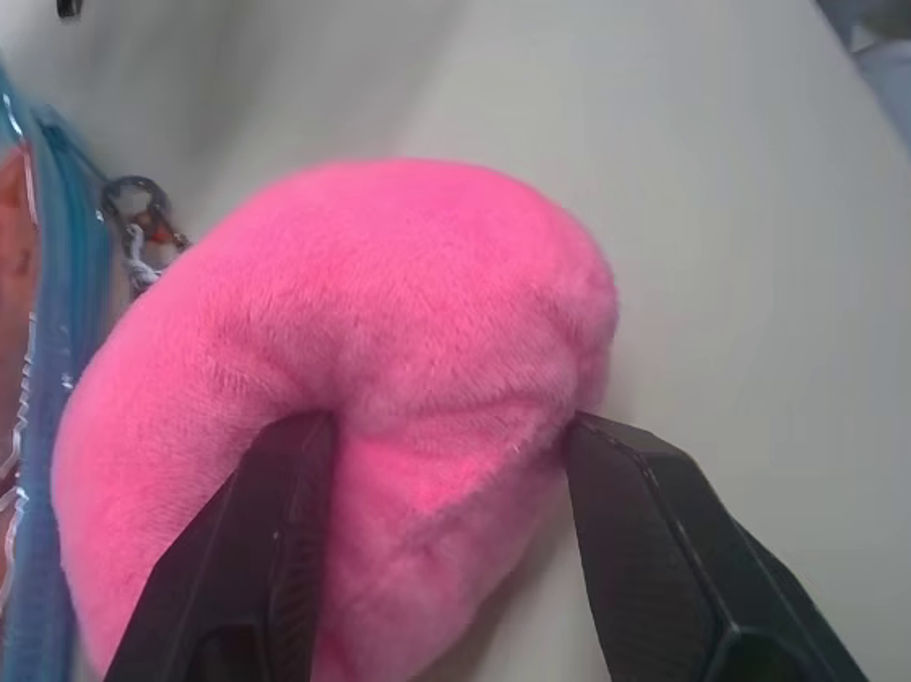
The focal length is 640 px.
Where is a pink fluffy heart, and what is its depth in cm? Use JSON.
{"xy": [358, 392], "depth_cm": 9.3}
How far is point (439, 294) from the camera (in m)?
0.09
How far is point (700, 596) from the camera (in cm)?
6.1
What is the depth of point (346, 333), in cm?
9.0
